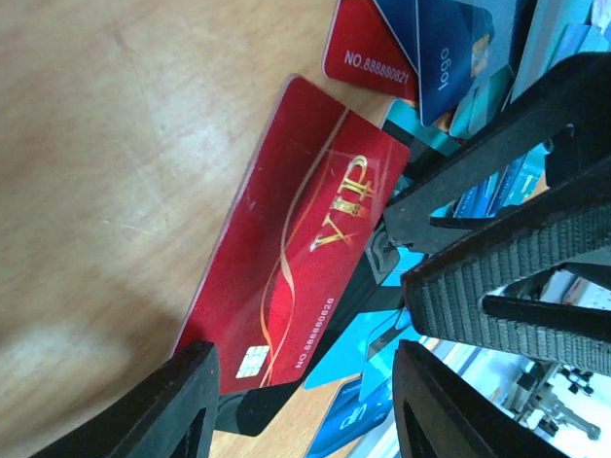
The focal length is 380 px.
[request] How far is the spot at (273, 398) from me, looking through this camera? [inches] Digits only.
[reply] 5.2
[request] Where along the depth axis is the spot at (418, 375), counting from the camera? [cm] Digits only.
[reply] 7.7
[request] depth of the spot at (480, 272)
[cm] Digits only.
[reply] 7.6
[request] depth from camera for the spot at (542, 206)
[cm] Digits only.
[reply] 7.2
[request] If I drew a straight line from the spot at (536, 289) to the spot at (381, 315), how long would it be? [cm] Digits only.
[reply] 23.3
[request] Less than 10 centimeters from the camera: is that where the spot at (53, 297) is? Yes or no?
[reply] yes
